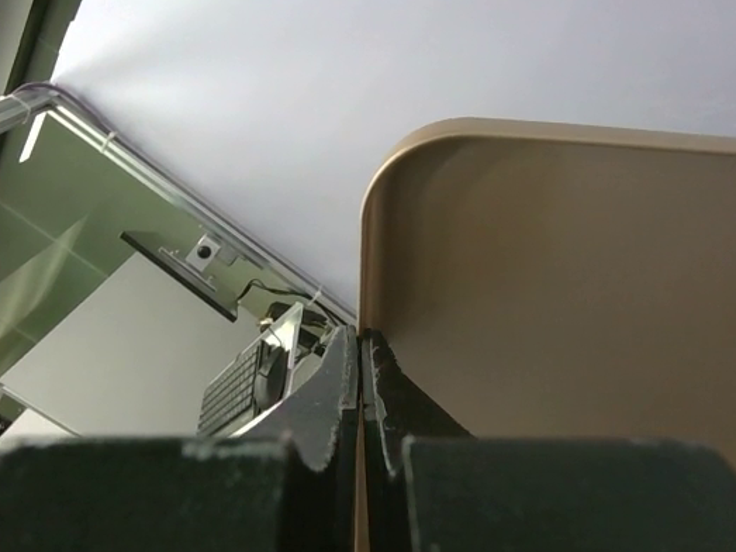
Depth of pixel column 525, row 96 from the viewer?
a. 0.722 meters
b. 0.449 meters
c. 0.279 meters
a
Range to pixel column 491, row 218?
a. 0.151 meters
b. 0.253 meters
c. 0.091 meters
a
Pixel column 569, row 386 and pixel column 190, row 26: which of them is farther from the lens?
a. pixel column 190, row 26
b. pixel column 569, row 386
a
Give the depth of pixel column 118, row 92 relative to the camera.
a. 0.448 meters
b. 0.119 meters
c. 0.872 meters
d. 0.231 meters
c
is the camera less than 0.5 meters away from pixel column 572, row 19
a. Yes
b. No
b
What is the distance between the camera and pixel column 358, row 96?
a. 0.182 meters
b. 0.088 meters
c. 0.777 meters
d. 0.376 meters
c
